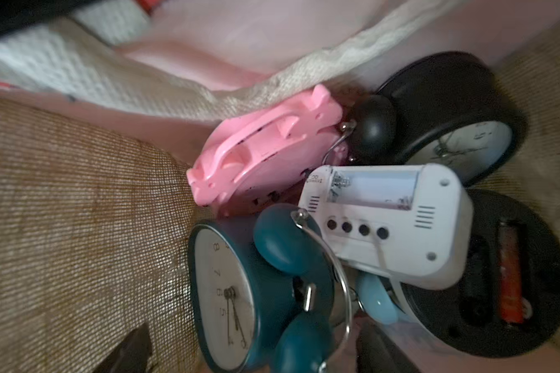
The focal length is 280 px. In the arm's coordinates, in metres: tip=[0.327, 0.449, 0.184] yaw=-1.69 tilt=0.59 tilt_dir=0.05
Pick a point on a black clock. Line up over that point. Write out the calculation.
Black clock: pixel (461, 127)
Going straight down, the gripper lands at: (256, 311)
Gap right in the picture: about 0.111 m
Gap up in the picture: about 0.087 m
Picture right, in the arm's axes = (cos(yaw), sin(yaw)) = (cos(-1.69), sin(-1.69)) = (-0.119, -0.993)
Picture up, in the arm's axes = (-sin(yaw), cos(yaw)) = (0.993, -0.119)
Move = gap right * picture right + gap up * picture up = 0.111 * (-0.119, -0.993) + 0.087 * (0.993, -0.119) = (0.073, -0.121) m
Target = tip + move = (0.327, 0.449) + (0.073, -0.121) = (0.400, 0.328) m
Length of the move = sqrt(0.073^2 + (-0.121)^2) = 0.141 m
Lined up before moving (within 0.02 m)? 0.141 >= 0.02, so no
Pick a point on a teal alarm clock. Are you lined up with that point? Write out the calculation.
Teal alarm clock: pixel (261, 271)
Going straight down, the gripper lands at: (256, 311)
Gap right in the picture: about 0.002 m
Gap up in the picture: about 0.015 m
Picture right, in the arm's axes = (cos(yaw), sin(yaw)) = (cos(-1.69), sin(-1.69)) = (-0.119, -0.993)
Picture up, in the arm's axes = (-sin(yaw), cos(yaw)) = (0.993, -0.119)
Move = gap right * picture right + gap up * picture up = 0.002 * (-0.119, -0.993) + 0.015 * (0.993, -0.119) = (0.015, -0.004) m
Target = tip + move = (0.327, 0.449) + (0.015, -0.004) = (0.342, 0.445) m
Length of the move = sqrt(0.015^2 + (-0.004)^2) = 0.016 m
Lined up (within 0.02 m)? 0.016 < 0.02, so yes
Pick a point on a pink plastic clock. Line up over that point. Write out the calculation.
Pink plastic clock: pixel (263, 148)
Going straight down, the gripper lands at: (256, 311)
Gap right in the picture: about 0.002 m
Gap up in the picture: about 0.077 m
Picture right, in the arm's axes = (cos(yaw), sin(yaw)) = (cos(-1.69), sin(-1.69)) = (-0.119, -0.993)
Picture up, in the arm's axes = (-sin(yaw), cos(yaw)) = (0.993, -0.119)
Move = gap right * picture right + gap up * picture up = 0.002 * (-0.119, -0.993) + 0.077 * (0.993, -0.119) = (0.076, -0.011) m
Target = tip + move = (0.327, 0.449) + (0.076, -0.011) = (0.403, 0.438) m
Length of the move = sqrt(0.076^2 + (-0.011)^2) = 0.077 m
Lined up before moving (within 0.02 m)? 0.077 >= 0.02, so no
